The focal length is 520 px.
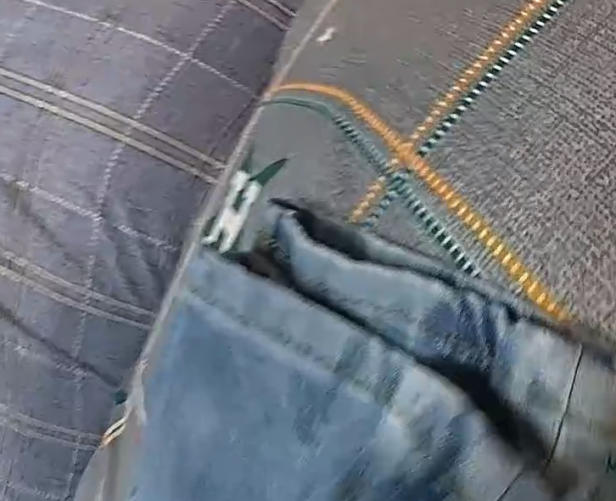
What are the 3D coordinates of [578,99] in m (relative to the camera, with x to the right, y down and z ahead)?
(0.078, -0.050, 0.138)

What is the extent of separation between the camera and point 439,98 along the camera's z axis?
0.185m

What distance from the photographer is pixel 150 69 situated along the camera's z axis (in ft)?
1.403

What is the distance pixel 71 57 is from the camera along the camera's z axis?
0.414 meters

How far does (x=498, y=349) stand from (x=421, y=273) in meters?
0.038

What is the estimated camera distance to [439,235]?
16.0 cm

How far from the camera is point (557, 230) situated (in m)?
0.129

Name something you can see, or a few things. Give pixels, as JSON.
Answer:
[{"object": "denim leg", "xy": [319, 453]}]

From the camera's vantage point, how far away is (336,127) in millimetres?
237

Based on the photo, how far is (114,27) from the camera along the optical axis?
41.6 cm

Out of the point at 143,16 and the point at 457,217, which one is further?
the point at 143,16

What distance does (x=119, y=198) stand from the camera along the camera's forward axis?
1.456 feet

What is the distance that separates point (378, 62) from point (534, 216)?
126mm

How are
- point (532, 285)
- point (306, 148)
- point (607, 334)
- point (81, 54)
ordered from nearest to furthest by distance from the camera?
point (607, 334), point (532, 285), point (306, 148), point (81, 54)

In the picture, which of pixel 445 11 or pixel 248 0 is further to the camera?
pixel 248 0

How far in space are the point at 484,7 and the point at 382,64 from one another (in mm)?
56

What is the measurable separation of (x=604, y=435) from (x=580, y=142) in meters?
0.081

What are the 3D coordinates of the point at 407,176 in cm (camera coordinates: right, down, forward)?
(3.4, -2.7, 18.2)
